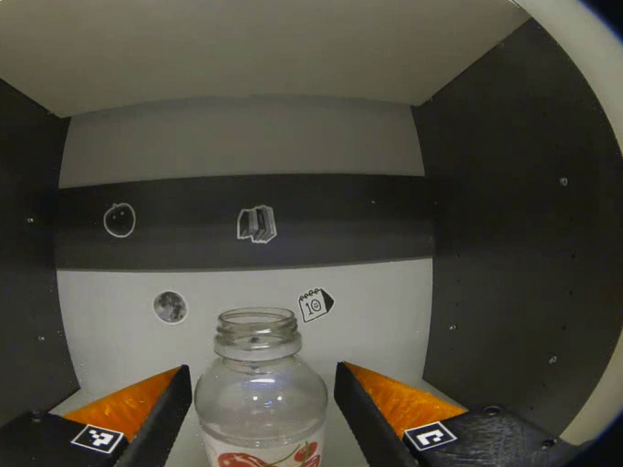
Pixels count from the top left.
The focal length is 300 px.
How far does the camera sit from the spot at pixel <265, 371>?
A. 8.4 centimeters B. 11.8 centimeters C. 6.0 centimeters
B
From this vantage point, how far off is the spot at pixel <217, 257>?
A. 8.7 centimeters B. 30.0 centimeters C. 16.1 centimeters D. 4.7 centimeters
B
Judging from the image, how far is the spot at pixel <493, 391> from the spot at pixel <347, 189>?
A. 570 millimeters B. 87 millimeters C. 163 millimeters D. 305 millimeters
D
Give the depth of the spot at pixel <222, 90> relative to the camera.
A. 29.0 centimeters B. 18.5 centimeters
A
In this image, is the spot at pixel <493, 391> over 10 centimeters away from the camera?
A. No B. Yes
B
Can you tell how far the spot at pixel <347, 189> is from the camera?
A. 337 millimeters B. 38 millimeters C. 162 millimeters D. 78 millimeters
A
